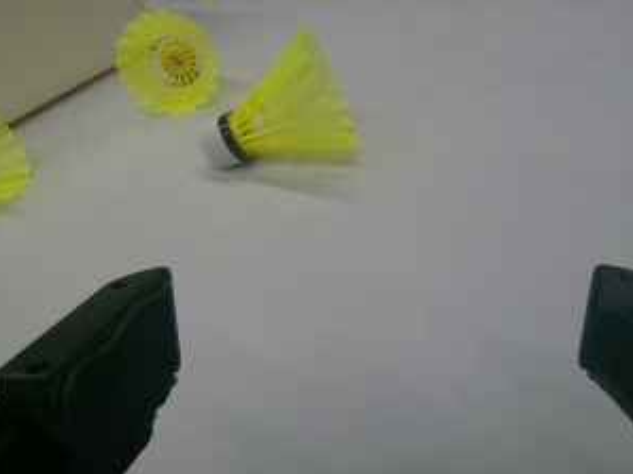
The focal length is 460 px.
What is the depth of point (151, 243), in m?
0.22
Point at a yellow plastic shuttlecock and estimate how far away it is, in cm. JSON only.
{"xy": [166, 62], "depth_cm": 30.7}
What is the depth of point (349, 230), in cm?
20.6
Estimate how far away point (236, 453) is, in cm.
14.1
